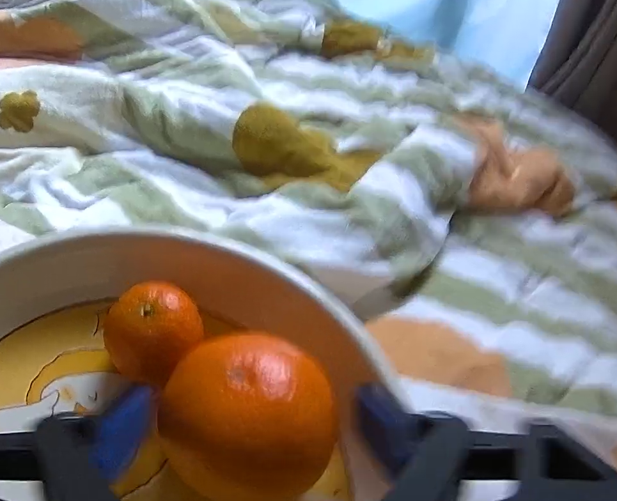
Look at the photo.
Question: Give me the range from the camera to the surface at [195, 1]. In cm, please. Answer in a sentence.
Answer: By my estimate, the surface at [195, 1] is 74.6 centimeters from the camera.

Question: Please give distance of the surface at [281, 412] from the surface at [6, 311]. In cm, please. Answer in a sentence.
Answer: Measured point to point, the surface at [281, 412] and the surface at [6, 311] are 12.1 centimeters apart.

Question: I'd like to know the distance between the surface at [22, 373] and the surface at [570, 470]. In cm, please. Answer in a sentence.
Answer: The straight-line distance between the surface at [22, 373] and the surface at [570, 470] is 17.9 centimeters.

Question: Depth estimate for the surface at [616, 438], please. In cm, please. Answer in a sentence.
Answer: The camera sees the surface at [616, 438] at a depth of 20.2 centimeters.

Question: When you look at this photo, can you tell me which of the two, the surface at [281, 412] or the surface at [139, 102], is positioned farther away from the camera that took it? Answer in a sentence.
Answer: Of the surface at [281, 412] and the surface at [139, 102], the one with the larger depth is the surface at [139, 102].

Question: How far do you reckon the surface at [616, 438] is from the surface at [139, 102]? In cm, please. Answer in a sentence.
Answer: A string stretched from the surface at [616, 438] to the surface at [139, 102] would measure 58.6 centimeters.

Question: The surface at [570, 470] or the surface at [6, 311], which one's closer? Answer in a sentence.
Answer: Looking at the surface at [6, 311] and the surface at [570, 470], what sits nearer the lens is the surface at [570, 470].

